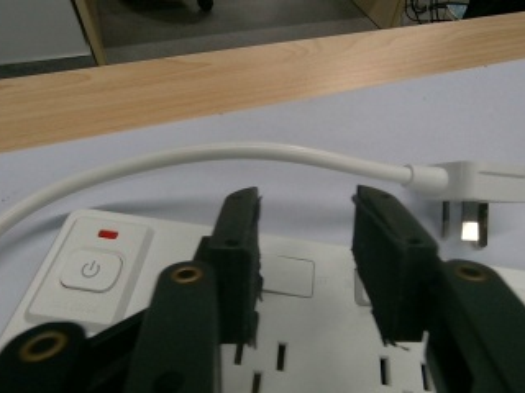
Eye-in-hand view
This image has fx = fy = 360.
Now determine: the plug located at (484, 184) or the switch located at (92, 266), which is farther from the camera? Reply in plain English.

In terms of distance to the camera, between the plug located at (484, 184) and the switch located at (92, 266) the larger belongs to the plug.

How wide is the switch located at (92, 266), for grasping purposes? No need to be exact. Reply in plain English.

From the image, the width of the switch located at (92, 266) is estimated at 2 centimetres.

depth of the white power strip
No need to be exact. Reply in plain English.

In this image, the depth of the white power strip is roughly 11 centimetres.

